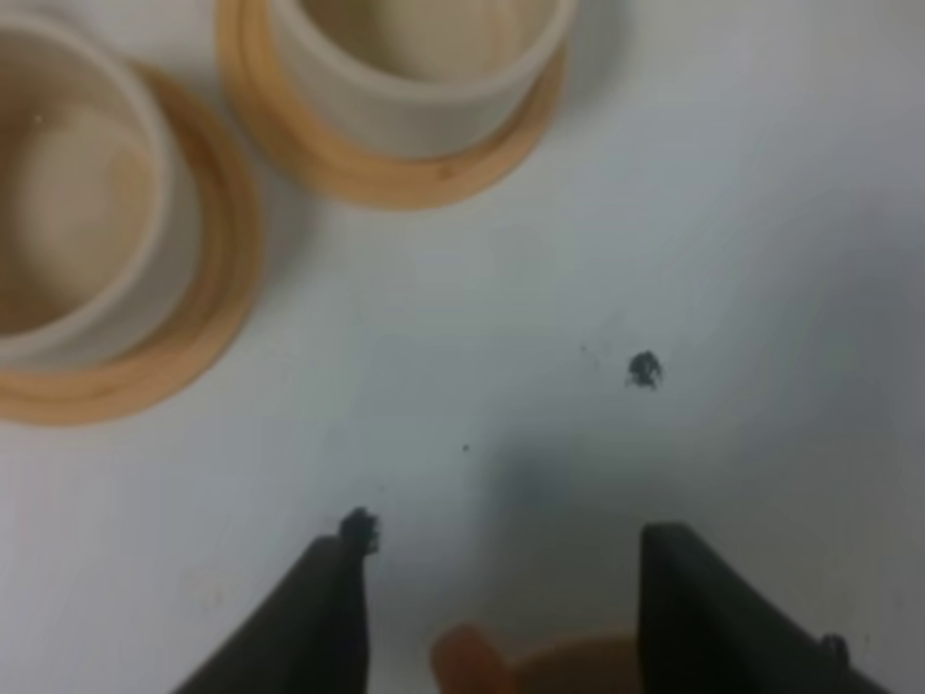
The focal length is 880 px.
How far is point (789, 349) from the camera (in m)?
0.201
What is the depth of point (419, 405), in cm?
18.6
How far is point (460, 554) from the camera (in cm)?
18.5
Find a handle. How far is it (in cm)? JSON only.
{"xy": [470, 667], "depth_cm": 18.3}
